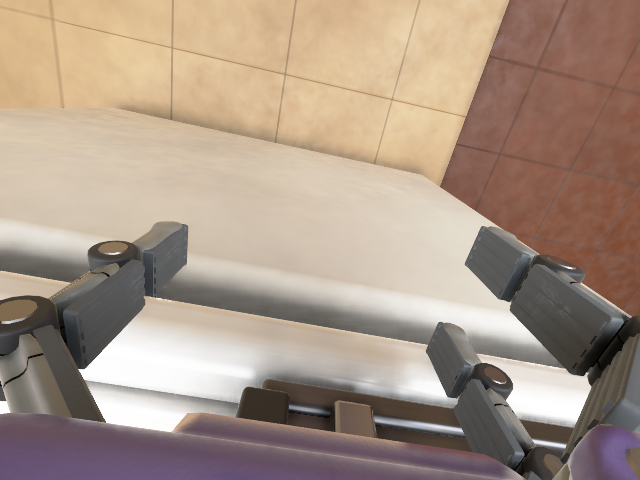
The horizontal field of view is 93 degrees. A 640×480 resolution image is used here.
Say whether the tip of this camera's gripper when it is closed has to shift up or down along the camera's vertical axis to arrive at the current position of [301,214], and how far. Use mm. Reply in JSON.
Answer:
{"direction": "up", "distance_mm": 46}

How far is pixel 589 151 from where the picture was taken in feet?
3.105

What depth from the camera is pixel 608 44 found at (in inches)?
32.81

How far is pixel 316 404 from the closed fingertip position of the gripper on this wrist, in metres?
0.069

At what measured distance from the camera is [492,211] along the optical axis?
1.027 metres

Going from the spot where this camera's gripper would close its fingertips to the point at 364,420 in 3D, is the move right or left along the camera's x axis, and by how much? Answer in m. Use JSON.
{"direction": "right", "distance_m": 0.019}

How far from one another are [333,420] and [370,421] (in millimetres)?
17

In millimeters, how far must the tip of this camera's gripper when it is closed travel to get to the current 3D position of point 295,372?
65

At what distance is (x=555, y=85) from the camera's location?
2.868 feet

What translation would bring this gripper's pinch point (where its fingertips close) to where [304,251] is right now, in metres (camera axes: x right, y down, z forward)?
(-0.016, -0.003, 0.143)

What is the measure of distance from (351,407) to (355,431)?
0.038ft

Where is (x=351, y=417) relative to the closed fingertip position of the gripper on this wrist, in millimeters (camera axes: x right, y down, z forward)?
(13, 68, -5)

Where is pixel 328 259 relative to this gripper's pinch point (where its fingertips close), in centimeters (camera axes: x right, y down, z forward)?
(0.6, 0.4, 13.8)

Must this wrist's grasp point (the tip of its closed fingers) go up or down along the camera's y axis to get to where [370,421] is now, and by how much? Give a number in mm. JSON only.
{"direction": "down", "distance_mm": 70}

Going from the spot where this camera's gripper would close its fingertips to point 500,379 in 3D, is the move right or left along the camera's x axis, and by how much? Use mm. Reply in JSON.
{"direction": "right", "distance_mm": 72}

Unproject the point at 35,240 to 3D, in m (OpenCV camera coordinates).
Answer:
(-0.212, 0.000, 0.227)

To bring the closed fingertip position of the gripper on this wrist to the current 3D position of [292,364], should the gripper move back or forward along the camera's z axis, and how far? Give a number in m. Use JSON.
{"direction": "forward", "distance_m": 0.023}

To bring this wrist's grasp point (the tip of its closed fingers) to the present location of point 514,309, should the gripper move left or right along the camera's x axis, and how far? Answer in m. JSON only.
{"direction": "right", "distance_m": 0.067}

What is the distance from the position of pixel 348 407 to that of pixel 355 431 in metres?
0.012

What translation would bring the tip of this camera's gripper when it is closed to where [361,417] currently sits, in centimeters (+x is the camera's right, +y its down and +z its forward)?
(1.8, 6.9, -0.4)
